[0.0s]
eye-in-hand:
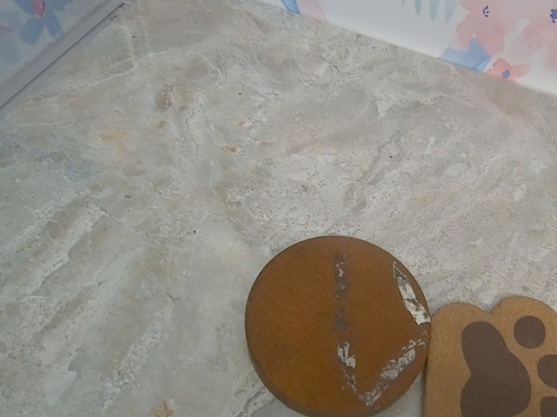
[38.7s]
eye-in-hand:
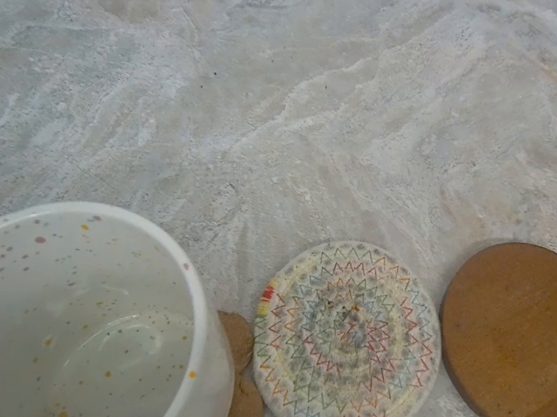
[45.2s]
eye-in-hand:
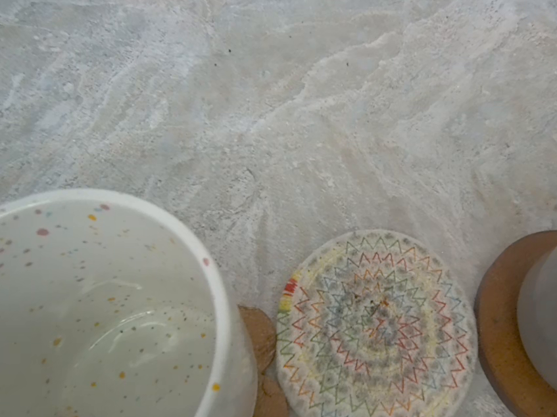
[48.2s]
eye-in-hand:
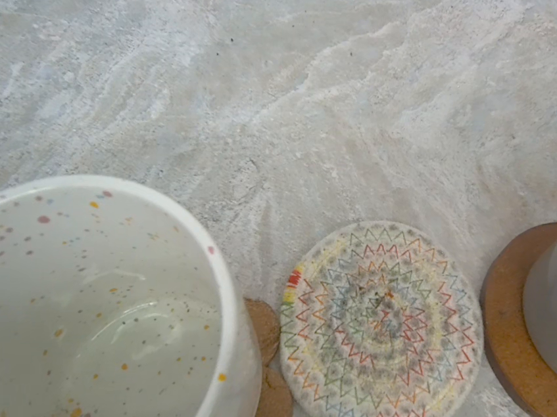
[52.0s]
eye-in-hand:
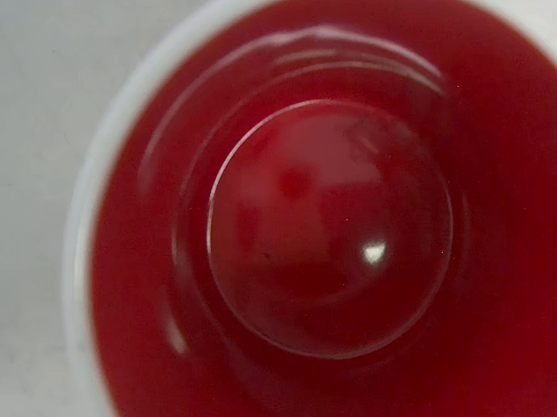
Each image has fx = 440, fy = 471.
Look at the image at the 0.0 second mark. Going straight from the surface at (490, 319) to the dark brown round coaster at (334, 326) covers 101 millimetres.
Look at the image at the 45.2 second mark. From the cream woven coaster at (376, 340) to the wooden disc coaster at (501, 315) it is 67 millimetres.
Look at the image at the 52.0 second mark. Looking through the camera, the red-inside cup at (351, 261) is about 133 millimetres away.
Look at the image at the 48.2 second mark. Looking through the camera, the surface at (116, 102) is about 296 millimetres away.
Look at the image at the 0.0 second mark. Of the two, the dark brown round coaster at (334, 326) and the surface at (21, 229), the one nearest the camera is the dark brown round coaster at (334, 326).
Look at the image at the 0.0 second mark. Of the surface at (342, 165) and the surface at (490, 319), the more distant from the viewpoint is the surface at (342, 165).
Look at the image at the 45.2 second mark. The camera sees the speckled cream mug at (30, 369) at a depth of 194 millimetres.
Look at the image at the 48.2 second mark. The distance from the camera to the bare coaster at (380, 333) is 211 millimetres.
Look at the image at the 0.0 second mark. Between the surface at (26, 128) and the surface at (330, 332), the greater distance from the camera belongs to the surface at (26, 128).
